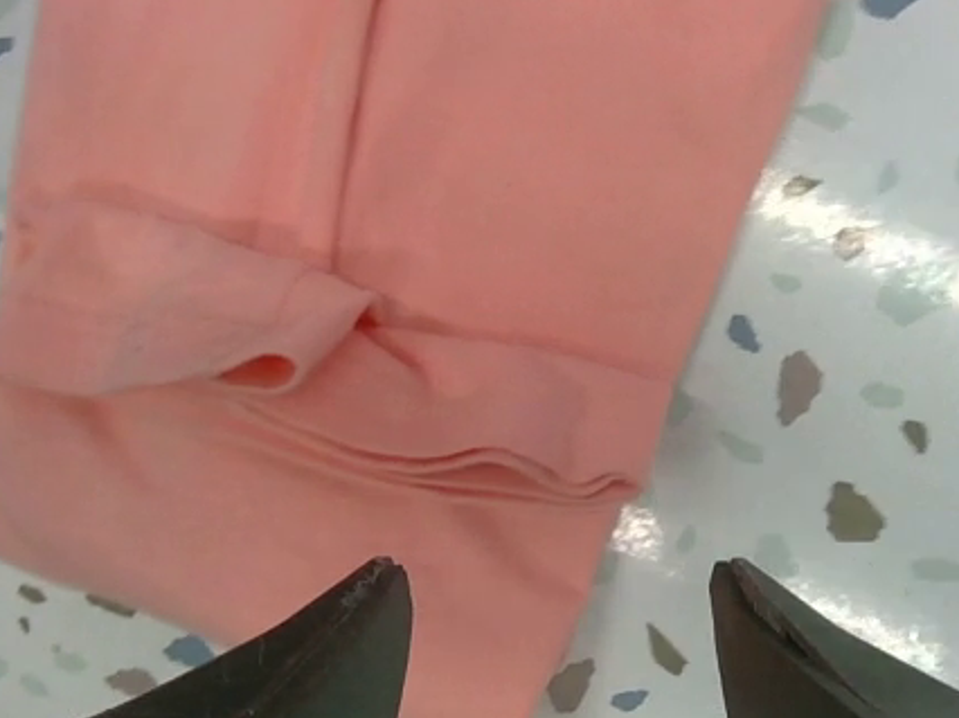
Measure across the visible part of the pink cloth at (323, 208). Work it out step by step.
True size ~ 21.5 cm
Opposite edges: (27, 95), (686, 348)
Size in pixels = sqrt((686 - 27)**2 + (348 - 95)**2) = 706 px
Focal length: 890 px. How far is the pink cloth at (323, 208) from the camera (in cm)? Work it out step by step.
Depth = focal length * true size / size in pixels = 890 * 21.5 / 706 = 27.1 cm
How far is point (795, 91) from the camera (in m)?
0.23
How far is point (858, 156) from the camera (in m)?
0.23
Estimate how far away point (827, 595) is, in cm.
26.1
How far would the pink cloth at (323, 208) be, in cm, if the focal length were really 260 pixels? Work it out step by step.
Depth = focal length * true size / size in pixels = 260 * 21.5 / 706 = 7.9 cm
